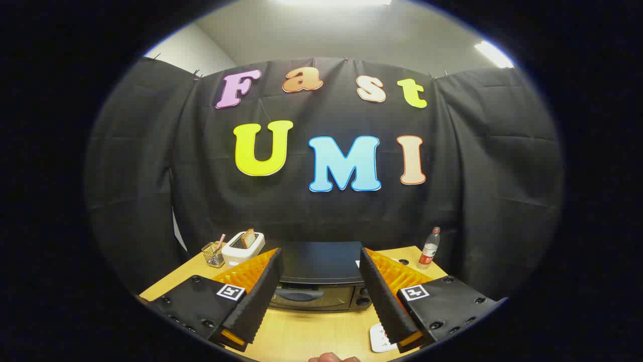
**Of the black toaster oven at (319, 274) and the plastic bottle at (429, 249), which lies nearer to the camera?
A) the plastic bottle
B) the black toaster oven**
B) the black toaster oven

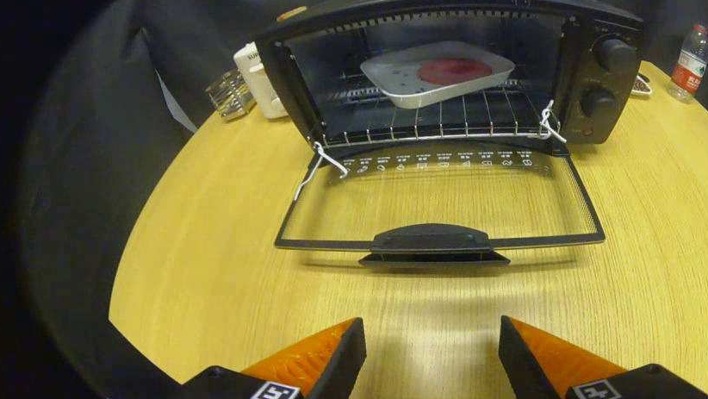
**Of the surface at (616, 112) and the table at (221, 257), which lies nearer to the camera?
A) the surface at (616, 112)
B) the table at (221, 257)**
A) the surface at (616, 112)

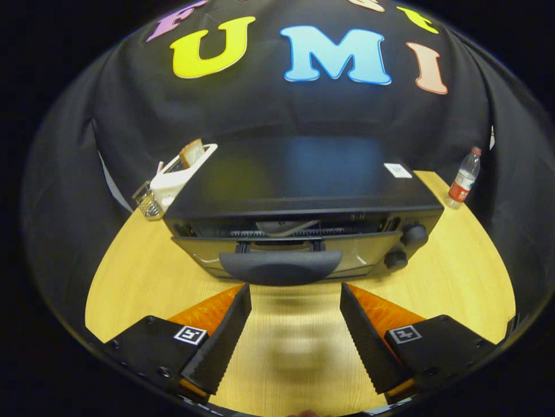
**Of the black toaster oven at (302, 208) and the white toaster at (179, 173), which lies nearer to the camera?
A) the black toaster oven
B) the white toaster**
A) the black toaster oven

